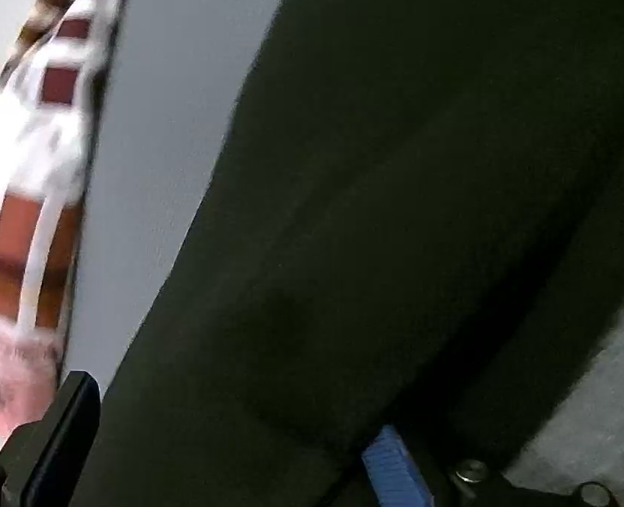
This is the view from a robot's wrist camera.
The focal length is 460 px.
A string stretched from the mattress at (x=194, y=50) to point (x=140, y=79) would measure 108mm.
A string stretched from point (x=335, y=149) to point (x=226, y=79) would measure 112mm.
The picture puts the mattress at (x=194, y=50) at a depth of 264mm.
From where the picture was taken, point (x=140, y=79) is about 345mm away.
